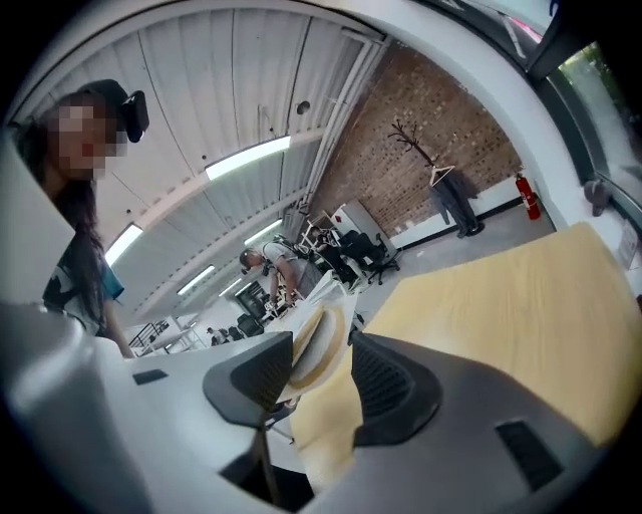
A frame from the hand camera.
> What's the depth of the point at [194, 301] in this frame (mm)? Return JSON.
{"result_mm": 3848}
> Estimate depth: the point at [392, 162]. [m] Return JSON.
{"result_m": 2.119}
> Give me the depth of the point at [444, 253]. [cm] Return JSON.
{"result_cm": 176.2}
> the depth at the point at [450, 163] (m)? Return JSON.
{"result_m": 1.463}
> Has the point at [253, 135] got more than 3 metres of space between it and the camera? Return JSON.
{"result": false}
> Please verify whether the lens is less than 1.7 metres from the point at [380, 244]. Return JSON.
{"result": false}
